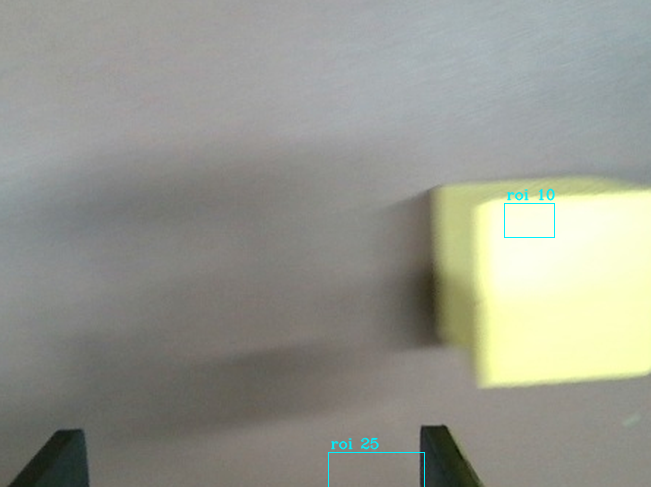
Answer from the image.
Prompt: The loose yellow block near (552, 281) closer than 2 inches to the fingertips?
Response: No.

